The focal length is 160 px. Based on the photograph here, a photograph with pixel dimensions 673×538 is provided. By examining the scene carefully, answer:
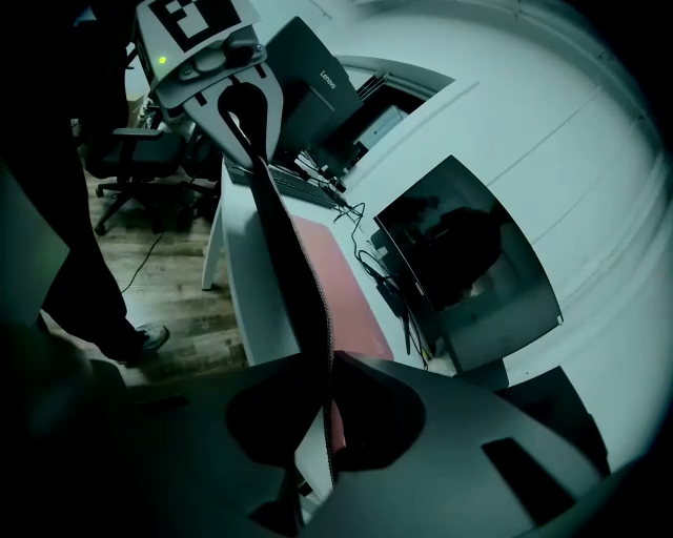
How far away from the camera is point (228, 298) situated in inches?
35.22

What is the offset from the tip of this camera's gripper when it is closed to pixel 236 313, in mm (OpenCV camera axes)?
(-127, 5, 85)

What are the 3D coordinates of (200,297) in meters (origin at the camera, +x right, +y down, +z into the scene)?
(-0.789, 0.157, 0.763)

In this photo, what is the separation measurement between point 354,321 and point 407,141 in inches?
37.11

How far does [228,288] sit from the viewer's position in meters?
0.93

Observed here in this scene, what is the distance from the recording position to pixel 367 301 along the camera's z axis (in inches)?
16.81

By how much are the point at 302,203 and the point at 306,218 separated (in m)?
0.08

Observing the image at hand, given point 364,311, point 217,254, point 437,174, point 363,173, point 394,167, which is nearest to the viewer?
point 364,311

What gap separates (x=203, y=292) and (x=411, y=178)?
1323 mm

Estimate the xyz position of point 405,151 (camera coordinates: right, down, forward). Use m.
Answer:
(0.378, -0.636, 0.681)

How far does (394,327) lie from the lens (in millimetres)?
458

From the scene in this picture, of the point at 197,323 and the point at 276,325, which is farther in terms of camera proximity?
the point at 197,323

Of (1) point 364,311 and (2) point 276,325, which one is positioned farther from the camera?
(1) point 364,311

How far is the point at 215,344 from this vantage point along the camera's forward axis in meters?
0.70

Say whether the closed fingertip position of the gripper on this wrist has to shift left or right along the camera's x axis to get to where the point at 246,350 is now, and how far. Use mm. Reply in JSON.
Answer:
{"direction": "left", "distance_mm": 105}

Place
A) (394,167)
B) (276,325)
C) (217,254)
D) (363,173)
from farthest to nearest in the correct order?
(363,173)
(394,167)
(217,254)
(276,325)

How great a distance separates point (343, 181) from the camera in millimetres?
908

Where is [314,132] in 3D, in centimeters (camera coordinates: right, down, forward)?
(-8.2, -58.6, 54.0)

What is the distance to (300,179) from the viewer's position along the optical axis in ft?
1.93

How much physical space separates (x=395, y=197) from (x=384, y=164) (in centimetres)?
21.6

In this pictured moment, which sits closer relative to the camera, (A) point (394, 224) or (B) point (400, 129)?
(A) point (394, 224)

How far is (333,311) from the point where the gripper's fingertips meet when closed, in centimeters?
20.6

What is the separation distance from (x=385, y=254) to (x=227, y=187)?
60.4 centimetres

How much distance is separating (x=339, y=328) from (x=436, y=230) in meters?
0.43

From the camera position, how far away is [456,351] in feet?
1.29

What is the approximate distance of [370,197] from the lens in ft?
2.69

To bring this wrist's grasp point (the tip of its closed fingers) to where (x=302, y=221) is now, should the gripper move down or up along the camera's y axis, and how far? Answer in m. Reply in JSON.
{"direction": "up", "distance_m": 0.191}
